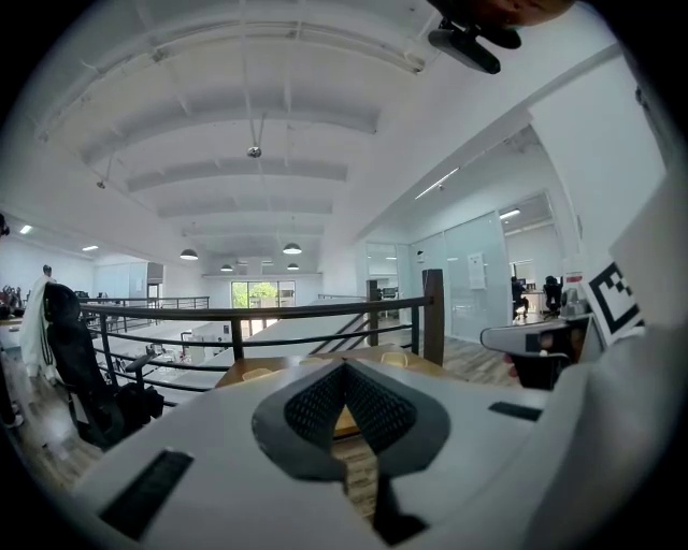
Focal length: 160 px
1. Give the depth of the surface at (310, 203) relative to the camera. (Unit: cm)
468 cm.
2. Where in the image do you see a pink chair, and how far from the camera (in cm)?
No pink chair in view, so I can't say.
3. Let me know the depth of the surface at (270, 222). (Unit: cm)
522 cm.
